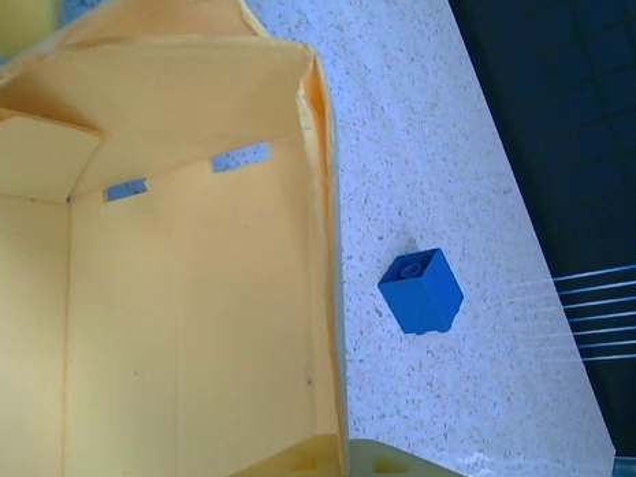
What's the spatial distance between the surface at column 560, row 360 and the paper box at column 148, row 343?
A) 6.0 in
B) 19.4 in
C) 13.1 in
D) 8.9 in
B
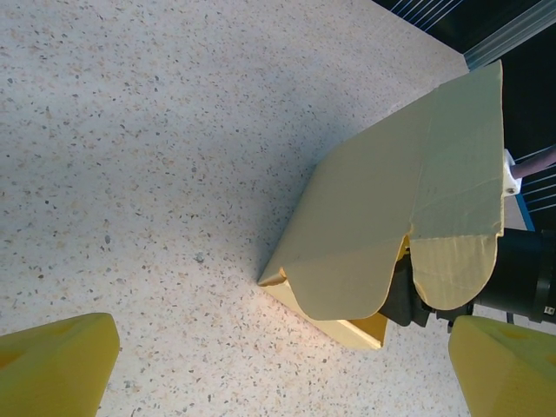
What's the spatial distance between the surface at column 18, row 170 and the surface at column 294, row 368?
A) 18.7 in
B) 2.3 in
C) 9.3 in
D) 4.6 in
C
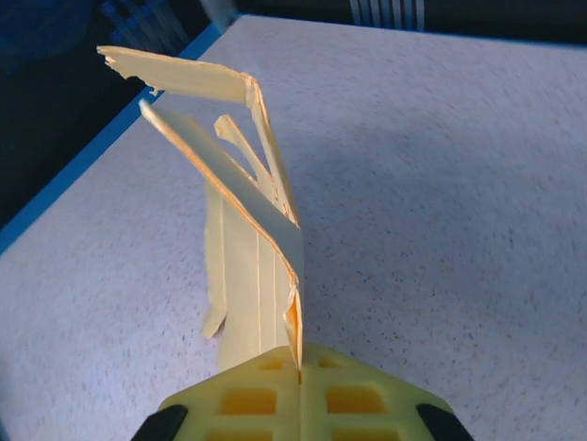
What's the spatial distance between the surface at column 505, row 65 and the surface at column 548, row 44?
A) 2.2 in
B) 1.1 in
A
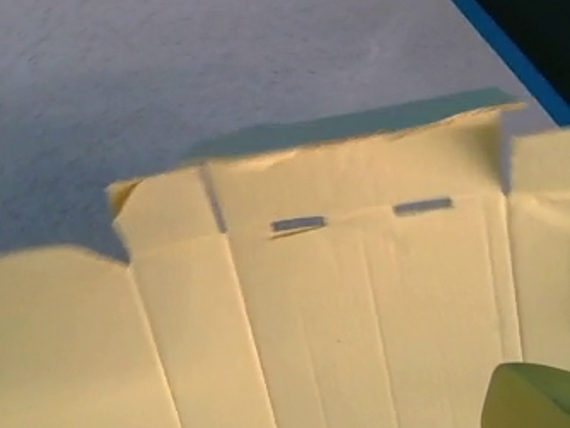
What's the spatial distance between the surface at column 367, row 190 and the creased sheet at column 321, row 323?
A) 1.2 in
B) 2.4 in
B
